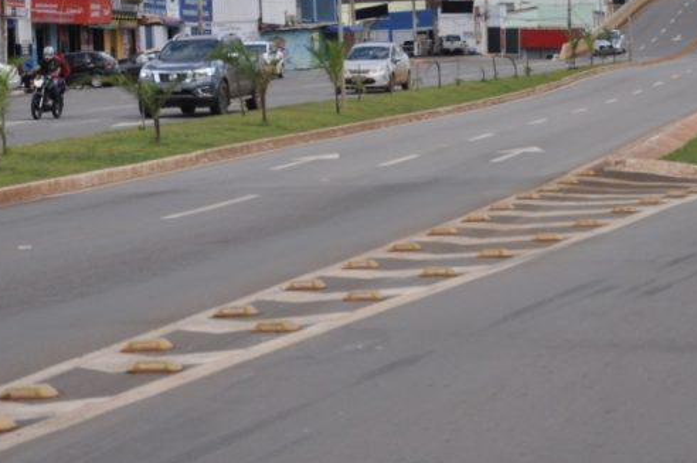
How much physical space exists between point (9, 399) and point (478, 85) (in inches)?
1813

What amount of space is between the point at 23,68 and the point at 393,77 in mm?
17377

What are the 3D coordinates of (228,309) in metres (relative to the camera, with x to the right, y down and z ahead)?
(-0.84, 0.55, 11.66)

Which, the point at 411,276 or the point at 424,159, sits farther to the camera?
the point at 424,159

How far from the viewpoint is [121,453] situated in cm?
750

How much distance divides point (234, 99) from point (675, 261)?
106ft

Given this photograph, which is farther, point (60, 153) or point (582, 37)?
point (582, 37)

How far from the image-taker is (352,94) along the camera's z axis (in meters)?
52.0

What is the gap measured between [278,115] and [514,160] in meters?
13.0

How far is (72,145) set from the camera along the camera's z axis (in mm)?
29010

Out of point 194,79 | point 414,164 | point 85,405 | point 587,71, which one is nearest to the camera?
point 85,405

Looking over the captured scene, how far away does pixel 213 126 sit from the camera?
111ft

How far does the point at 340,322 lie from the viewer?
10.9m

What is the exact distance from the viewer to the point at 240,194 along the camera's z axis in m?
21.3

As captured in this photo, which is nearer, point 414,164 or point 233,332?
point 233,332

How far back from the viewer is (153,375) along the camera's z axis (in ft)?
30.8

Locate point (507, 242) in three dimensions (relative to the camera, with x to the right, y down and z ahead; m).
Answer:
(1.48, 0.11, 15.11)

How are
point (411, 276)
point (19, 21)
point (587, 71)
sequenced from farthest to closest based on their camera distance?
1. point (19, 21)
2. point (587, 71)
3. point (411, 276)

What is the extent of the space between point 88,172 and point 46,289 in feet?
37.8

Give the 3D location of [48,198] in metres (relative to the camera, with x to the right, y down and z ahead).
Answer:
(-4.01, -0.45, 22.28)

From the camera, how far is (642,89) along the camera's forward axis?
51.2 meters

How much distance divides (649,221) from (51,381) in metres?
8.42

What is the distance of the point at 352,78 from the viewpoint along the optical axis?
49.8 m
